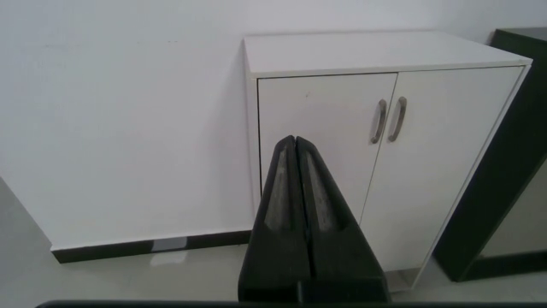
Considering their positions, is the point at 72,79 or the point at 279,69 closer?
the point at 279,69

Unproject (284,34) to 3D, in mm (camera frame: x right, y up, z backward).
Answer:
(25, 270, -610)

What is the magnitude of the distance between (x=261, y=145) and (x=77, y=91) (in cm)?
45.2

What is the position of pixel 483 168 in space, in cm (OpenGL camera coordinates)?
(55.5, -2.7, -72.9)

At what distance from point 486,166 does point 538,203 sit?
13.5 centimetres

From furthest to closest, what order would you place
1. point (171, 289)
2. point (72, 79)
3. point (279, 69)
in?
point (171, 289), point (72, 79), point (279, 69)

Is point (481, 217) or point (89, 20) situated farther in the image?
point (481, 217)

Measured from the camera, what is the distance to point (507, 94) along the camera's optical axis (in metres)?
0.50

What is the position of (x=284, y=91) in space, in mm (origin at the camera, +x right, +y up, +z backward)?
(18, 103, -437)

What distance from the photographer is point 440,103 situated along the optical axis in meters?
0.49

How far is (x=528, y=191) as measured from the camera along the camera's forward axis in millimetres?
645

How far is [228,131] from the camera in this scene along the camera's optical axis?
2.396ft

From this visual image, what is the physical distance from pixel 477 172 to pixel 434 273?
14.64 inches

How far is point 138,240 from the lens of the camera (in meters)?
0.91

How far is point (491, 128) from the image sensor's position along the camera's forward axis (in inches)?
21.21

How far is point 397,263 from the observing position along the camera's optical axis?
30.66 inches

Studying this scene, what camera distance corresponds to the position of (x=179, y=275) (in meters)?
0.88

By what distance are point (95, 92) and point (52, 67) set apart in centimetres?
8.8

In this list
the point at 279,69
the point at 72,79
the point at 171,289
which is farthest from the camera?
the point at 171,289

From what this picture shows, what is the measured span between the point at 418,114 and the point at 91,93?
0.69 metres

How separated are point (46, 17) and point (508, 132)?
1023 mm

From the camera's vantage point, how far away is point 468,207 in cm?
78.8

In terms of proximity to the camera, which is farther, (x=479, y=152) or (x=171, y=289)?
(x=171, y=289)
